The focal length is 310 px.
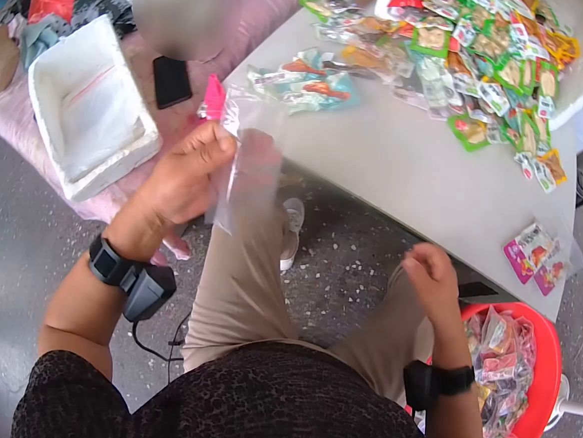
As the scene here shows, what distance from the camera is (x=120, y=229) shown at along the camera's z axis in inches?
9.90

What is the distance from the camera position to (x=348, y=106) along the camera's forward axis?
501mm

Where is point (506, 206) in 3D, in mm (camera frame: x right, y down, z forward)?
(399, -25, 470)

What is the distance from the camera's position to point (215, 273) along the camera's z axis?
45.9 cm

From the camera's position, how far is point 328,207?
94.6 cm

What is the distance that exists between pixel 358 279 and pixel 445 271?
0.557m

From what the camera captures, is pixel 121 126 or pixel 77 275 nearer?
pixel 77 275

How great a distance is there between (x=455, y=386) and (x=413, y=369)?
0.065m

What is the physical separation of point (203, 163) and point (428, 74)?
49.0cm

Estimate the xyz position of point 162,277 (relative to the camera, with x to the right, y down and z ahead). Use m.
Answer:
(-0.119, 0.054, 0.261)

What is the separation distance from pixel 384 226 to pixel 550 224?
53.3cm

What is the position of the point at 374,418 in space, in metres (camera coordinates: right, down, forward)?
(0.075, 0.183, 0.230)

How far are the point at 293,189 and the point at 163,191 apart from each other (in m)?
0.710

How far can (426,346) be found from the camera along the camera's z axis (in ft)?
1.396

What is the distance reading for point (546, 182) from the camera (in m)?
0.482

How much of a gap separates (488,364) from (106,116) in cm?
115.7

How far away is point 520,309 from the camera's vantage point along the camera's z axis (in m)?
0.746

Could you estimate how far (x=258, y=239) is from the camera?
1.557ft

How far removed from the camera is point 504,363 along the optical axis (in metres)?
0.694
